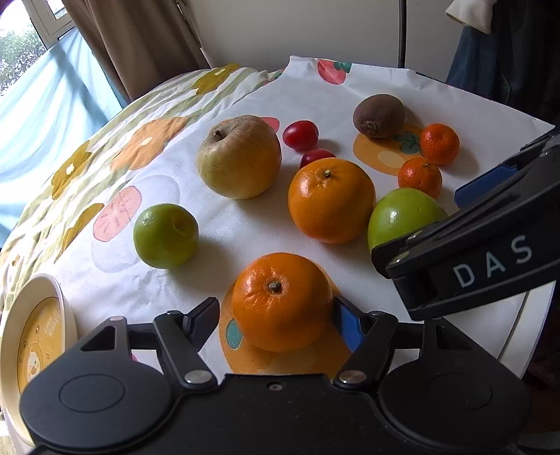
Let me know the depth of the spot at (x=250, y=75). Tell me briefly. Answer: That's 71.2 cm.
What's the z-distance of the spot at (x=336, y=162) from the camera? Tell me briefly. Answer: Around 16.4 cm.
Which is nearer to us in this shot, the spot at (x=144, y=276) or the spot at (x=337, y=336)? Tell me briefly. Answer: The spot at (x=337, y=336) is nearer.
Please determine whether the spot at (x=461, y=327) is closer to the camera than the spot at (x=312, y=153). (Y/N) Answer: Y
Estimate how far from the lens the spot at (x=254, y=177) is. Tell me briefly. Answer: Approximately 19.9 cm.
What is the direct line distance between the spot at (x=337, y=336) and the spot at (x=336, y=162)? Tell me briefly. Answer: Looks like 11.2 cm.
